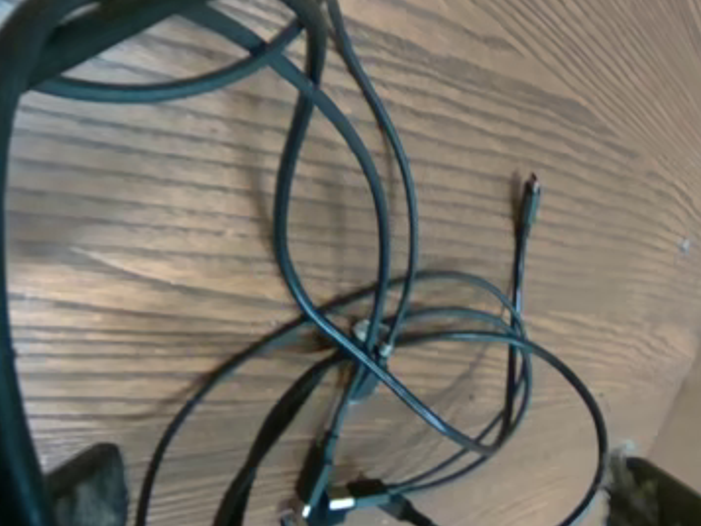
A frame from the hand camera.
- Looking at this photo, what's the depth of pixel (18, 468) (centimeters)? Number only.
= 6.4
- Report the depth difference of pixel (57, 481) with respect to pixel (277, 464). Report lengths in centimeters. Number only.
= -19.7
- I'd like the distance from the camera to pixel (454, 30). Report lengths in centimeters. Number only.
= 24.5
